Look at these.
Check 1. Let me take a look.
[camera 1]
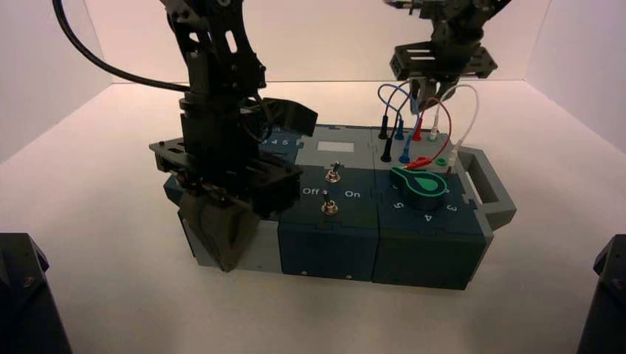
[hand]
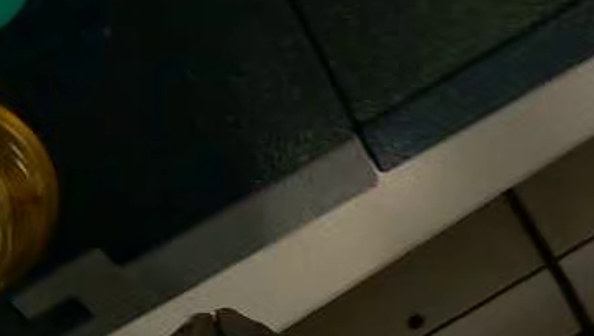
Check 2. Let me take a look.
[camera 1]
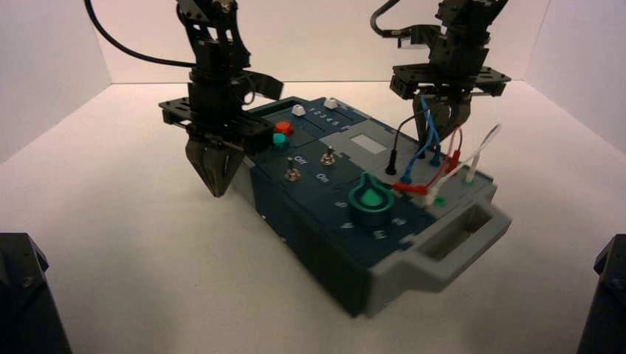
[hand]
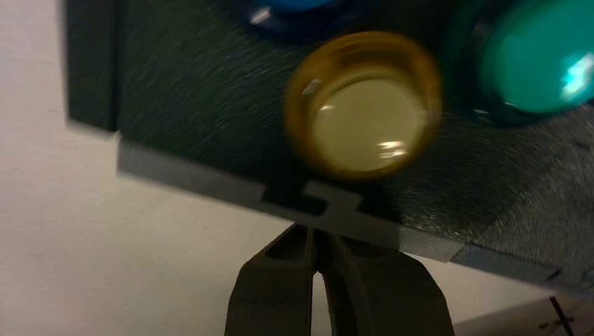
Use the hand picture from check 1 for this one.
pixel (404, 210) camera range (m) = 0.235
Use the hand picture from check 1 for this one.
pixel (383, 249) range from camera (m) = 0.243
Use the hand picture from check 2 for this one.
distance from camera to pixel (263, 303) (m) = 0.070
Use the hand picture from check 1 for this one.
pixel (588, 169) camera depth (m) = 0.375
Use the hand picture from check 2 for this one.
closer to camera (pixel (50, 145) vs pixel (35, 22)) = pixel (35, 22)
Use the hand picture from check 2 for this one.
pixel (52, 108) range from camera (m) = 0.163
